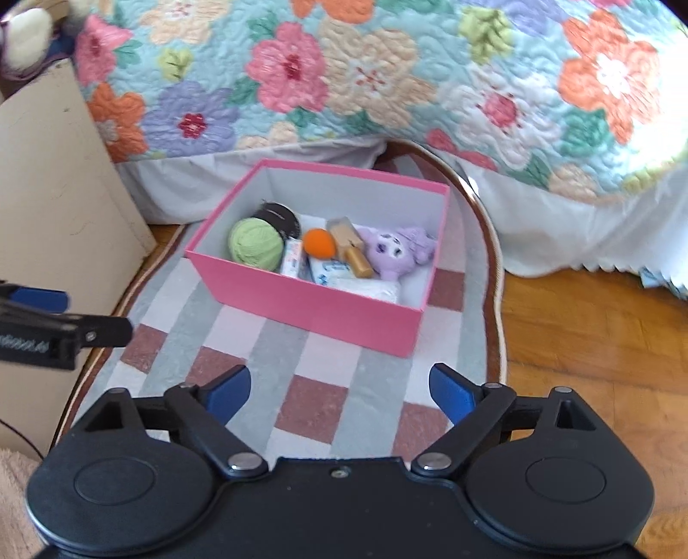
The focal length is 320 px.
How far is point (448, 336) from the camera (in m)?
0.39
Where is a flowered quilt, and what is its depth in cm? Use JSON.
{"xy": [387, 78], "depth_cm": 31.1}
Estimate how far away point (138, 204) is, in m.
0.51
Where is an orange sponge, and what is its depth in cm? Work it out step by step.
Position in the image: (319, 243)
Opposite edges: (303, 246), (335, 241)
Size in pixels = √((335 − 303)² + (246 − 241)²) = 32 px
Real size ≈ 4.4 cm
Distance from the camera = focal length × real size ÷ size in pixels = 320 × 4.4 ÷ 32 = 44.0 cm
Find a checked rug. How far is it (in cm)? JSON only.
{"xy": [353, 379], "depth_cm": 36.3}
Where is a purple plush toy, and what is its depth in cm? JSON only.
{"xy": [396, 252], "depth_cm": 42.1}
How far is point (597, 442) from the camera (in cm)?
5.1
